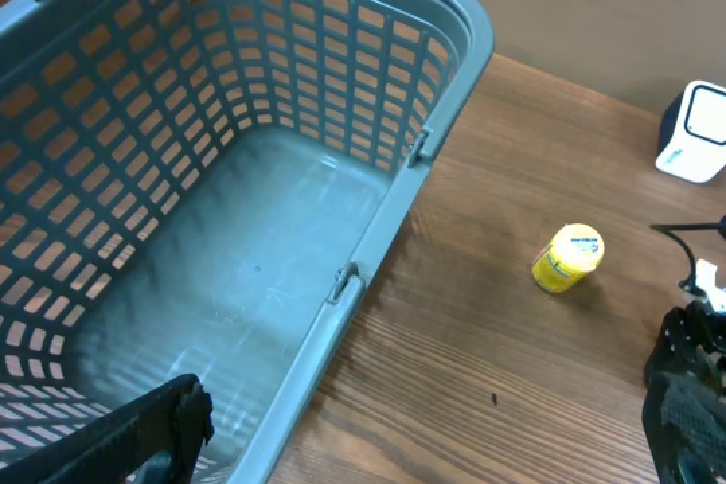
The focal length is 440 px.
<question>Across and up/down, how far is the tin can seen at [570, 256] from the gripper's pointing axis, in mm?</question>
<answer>158 mm right, then 153 mm down</answer>
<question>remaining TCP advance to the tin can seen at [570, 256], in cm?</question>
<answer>35.5 cm</answer>
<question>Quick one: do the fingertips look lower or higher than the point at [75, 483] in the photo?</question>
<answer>higher</answer>
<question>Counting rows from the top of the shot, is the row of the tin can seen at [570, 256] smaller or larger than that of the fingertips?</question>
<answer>smaller</answer>
